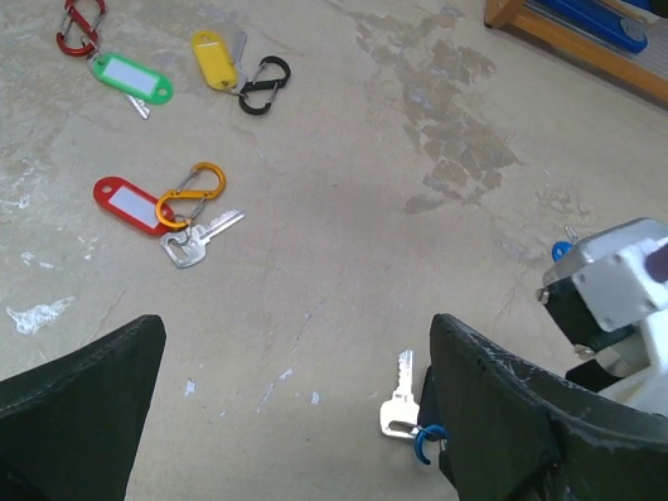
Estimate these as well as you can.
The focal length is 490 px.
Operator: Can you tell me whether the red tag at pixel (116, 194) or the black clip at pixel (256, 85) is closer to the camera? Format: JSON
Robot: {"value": "red tag"}
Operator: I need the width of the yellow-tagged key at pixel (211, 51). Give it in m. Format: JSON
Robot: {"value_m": 0.022}
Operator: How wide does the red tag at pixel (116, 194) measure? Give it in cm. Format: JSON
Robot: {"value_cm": 2.1}
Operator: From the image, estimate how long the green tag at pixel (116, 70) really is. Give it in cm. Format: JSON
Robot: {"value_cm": 5.1}
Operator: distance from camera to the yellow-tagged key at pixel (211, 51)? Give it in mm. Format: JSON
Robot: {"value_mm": 329}
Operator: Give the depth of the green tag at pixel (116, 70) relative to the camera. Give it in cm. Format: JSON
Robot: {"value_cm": 30.5}
